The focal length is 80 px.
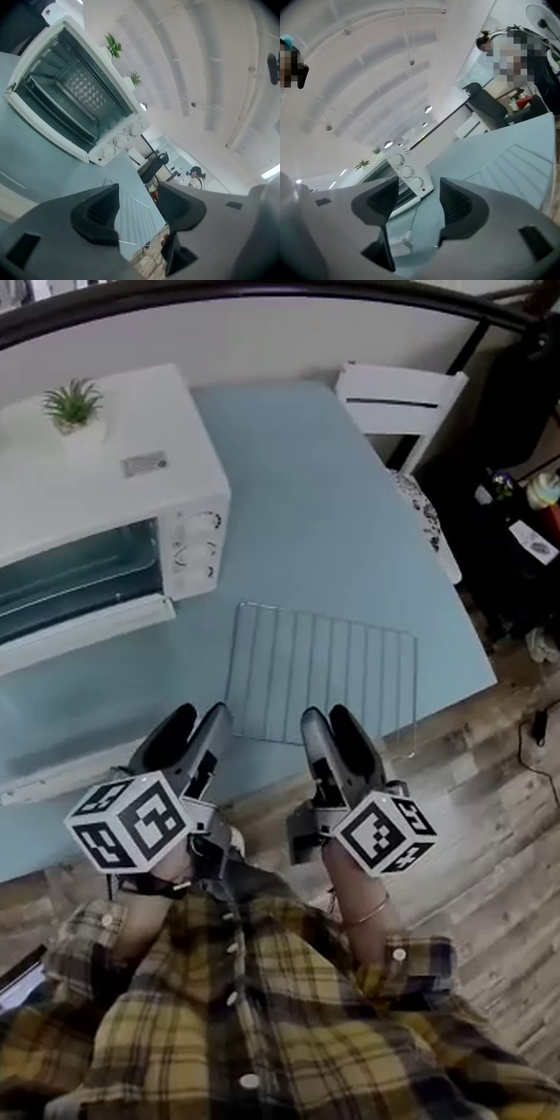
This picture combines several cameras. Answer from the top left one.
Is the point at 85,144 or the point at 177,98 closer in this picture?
the point at 85,144

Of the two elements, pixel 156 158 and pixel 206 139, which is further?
pixel 206 139

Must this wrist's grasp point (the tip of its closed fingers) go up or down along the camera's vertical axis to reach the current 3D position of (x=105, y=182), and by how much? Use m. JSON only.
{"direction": "down", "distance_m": 0.108}

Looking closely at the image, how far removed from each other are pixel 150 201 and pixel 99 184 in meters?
0.404

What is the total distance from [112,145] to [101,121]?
19.3 centimetres

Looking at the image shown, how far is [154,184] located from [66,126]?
1.688 m

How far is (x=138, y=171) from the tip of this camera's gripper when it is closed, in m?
1.127

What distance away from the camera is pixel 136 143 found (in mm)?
1034

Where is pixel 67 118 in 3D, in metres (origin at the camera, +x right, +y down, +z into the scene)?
(-0.238, -0.073, 0.216)

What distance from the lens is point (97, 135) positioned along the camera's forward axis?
28.4cm

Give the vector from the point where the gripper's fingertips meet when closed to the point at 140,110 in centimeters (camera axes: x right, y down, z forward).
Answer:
(-0.3, -14.7, 14.0)

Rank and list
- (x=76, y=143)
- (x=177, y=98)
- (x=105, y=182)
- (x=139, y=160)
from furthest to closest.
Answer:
(x=177, y=98)
(x=139, y=160)
(x=105, y=182)
(x=76, y=143)

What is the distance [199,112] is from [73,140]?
3904mm

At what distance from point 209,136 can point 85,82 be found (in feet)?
14.023

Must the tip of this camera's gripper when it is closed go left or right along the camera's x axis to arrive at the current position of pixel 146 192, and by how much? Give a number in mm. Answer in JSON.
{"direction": "right", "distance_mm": 47}

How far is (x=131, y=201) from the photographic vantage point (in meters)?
0.325

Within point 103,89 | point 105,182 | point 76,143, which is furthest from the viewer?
point 103,89

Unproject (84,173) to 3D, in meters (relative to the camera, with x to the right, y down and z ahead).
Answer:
(-0.178, 0.107, 0.227)

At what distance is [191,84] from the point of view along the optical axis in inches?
93.87

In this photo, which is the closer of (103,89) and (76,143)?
(76,143)

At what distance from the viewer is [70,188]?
0.146 metres

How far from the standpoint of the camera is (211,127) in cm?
276.7

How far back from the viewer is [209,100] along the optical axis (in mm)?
2203

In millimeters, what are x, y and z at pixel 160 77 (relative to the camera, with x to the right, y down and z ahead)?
(923, -2803, 3153)

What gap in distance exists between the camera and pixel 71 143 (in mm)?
217

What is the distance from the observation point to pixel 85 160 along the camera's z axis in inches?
8.98

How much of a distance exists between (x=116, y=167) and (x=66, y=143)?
308 mm
